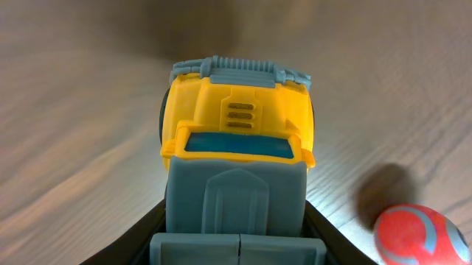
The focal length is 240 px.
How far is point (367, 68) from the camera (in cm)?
18.2
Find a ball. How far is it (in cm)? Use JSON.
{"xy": [417, 235], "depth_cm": 16.9}
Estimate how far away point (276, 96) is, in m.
0.08
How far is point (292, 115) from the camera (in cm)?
8.0
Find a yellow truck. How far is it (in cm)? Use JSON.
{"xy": [236, 148], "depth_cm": 7.2}
